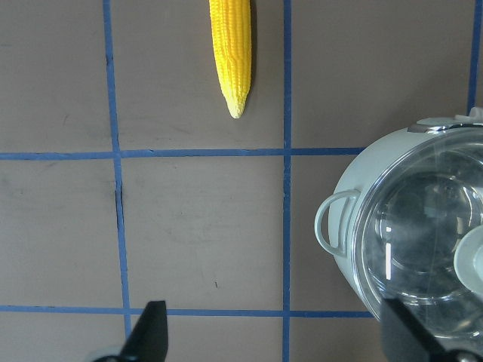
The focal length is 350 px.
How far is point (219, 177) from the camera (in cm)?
49.0
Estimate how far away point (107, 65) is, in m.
0.47
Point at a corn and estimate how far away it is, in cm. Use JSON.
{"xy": [232, 53], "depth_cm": 43.0}
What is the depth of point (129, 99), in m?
0.48
